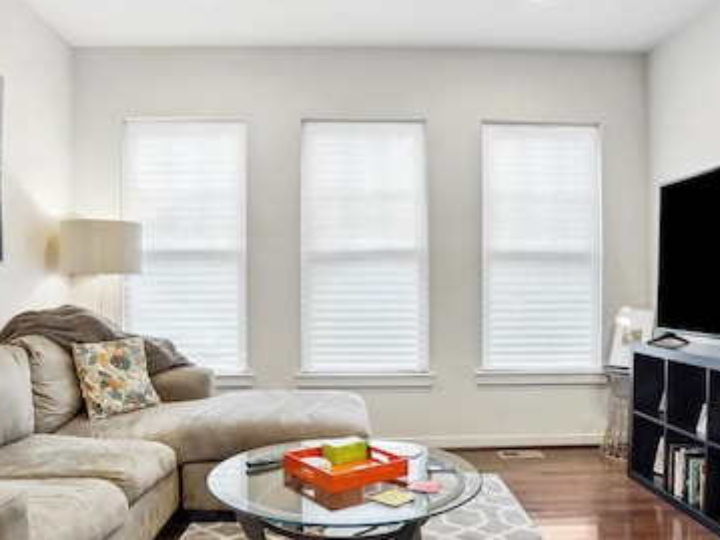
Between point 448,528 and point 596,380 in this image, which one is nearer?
point 448,528

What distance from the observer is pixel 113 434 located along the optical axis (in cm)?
288

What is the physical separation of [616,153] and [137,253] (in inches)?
128

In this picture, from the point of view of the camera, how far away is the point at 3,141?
3.34 m

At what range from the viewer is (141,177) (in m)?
4.22

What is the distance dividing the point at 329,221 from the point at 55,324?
1787mm

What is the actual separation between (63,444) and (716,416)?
2.93 meters

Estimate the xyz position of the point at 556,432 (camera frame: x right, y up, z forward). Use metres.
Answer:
(1.35, -1.12, 4.22)

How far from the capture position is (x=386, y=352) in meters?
4.20

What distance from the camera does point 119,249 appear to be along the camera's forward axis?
12.0 ft

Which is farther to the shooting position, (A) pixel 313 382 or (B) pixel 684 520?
(A) pixel 313 382

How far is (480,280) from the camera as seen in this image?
13.8 feet

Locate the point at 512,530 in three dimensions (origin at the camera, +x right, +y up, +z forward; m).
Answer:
(0.69, -1.19, 2.79)

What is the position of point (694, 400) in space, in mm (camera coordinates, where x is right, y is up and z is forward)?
(1778, -695, 3261)

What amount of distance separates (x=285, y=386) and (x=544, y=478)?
1737 mm

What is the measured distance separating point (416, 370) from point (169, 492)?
1.91 m

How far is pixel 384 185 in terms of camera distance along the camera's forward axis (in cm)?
422

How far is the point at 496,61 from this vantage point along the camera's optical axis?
13.9 ft

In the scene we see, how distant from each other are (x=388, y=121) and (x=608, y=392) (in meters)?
2.39

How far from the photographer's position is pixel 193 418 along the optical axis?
2.97 metres

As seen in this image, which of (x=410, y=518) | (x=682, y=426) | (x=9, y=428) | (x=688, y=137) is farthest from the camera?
(x=688, y=137)

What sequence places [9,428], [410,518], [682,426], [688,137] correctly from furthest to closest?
[688,137], [682,426], [9,428], [410,518]
